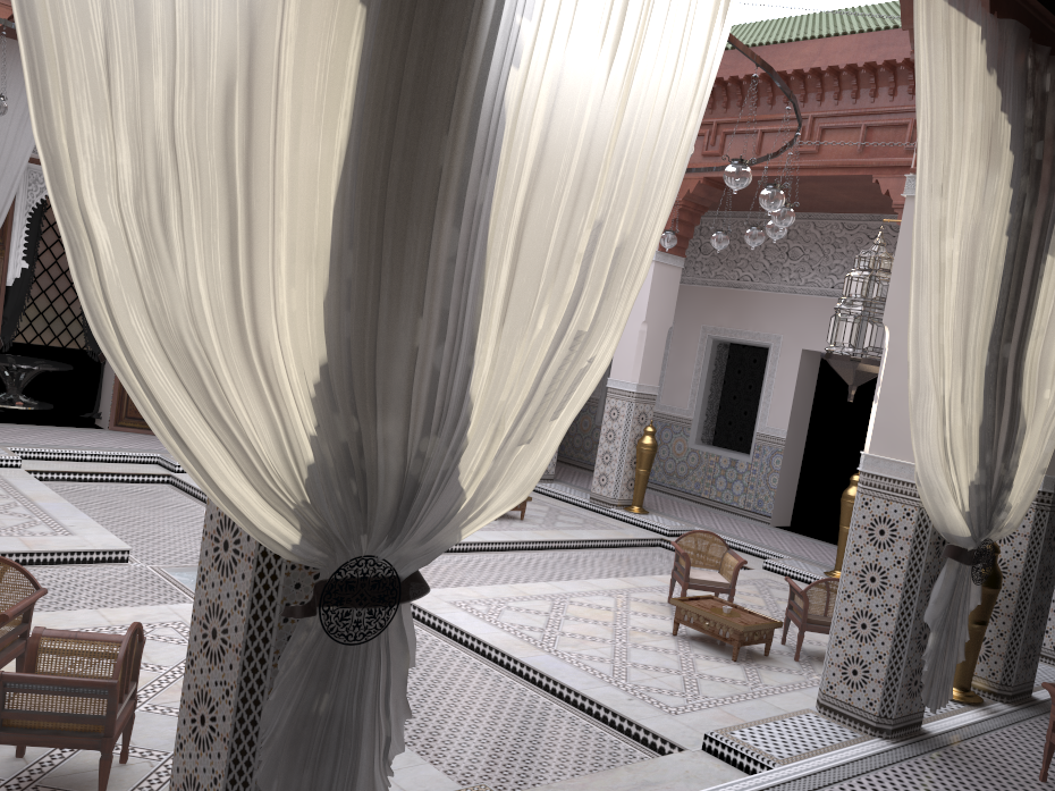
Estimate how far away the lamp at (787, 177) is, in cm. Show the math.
Edge pixels: (797, 132), (784, 230)
Physical size ~ 32.5 cm
Size in the image = sqrt((797 - 784)**2 + (230 - 132)**2) = 99 px
Focal length ~ 1010 px
Distance from the camera = focal length * physical size / size in the image = 1010 * 32.5 / 99 = 331.6 cm
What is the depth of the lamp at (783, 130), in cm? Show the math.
Edge pixels: (786, 106), (779, 212)
Physical size ~ 31.6 cm
Size in the image = sqrt((786 - 779)**2 + (212 - 106)**2) = 106 px
Distance from the camera = focal length * physical size / size in the image = 1010 * 31.6 / 106 = 301.1 cm
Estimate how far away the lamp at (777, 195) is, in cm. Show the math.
Edge pixels: (787, 151), (787, 234)
Physical size ~ 29.7 cm
Size in the image = 234 - 151 = 83 px
Distance from the camera = focal length * physical size / size in the image = 1010 * 29.7 / 83 = 361.4 cm
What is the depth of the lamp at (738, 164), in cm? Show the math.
Edge pixels: (751, 75), (744, 188)
Physical size ~ 30.9 cm
Size in the image = sqrt((751 - 744)**2 + (188 - 75)**2) = 113 px
Distance from the camera = focal length * physical size / size in the image = 1010 * 30.9 / 113 = 276.2 cm
